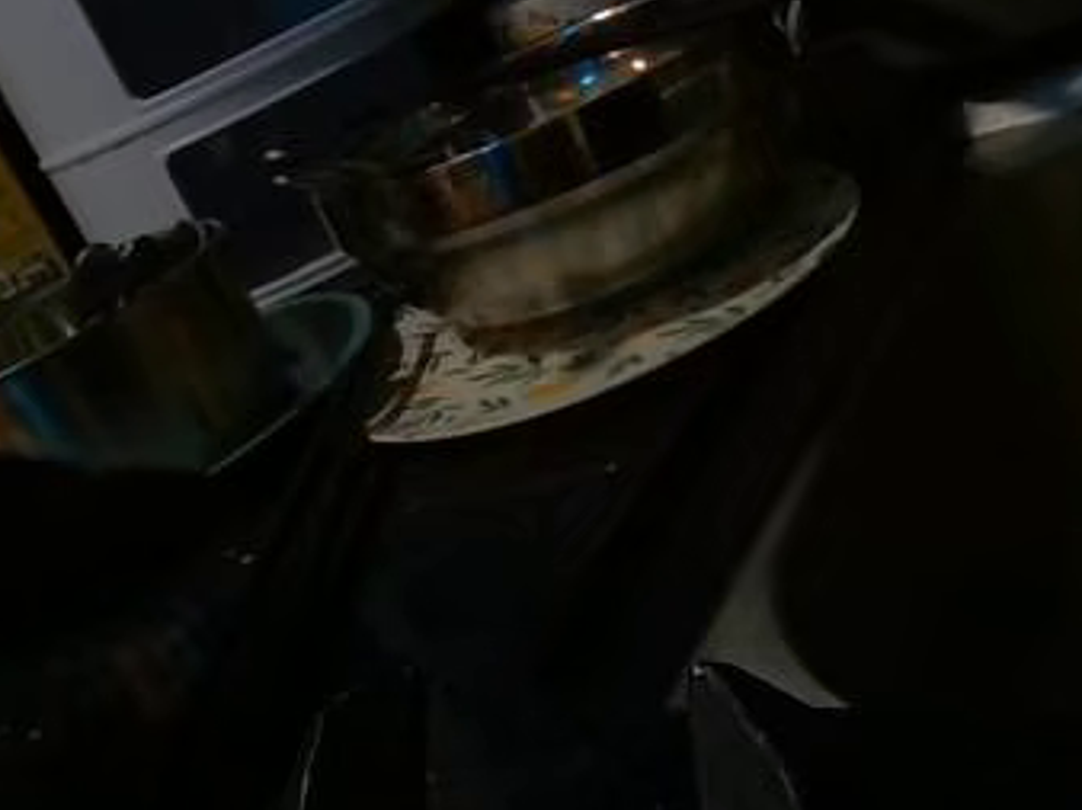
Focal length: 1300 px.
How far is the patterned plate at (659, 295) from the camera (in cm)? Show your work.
Physical size ~ 15.7 cm
Edge pixels: (392, 391), (850, 228)
Apparent size = sqrt((850 - 392)**2 + (391 - 228)**2) = 486 px
Depth = focal length * physical size / apparent size = 1300 * 15.7 / 486 = 42.0 cm
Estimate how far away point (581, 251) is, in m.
0.39
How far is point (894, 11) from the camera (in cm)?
51.1
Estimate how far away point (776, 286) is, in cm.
37.4
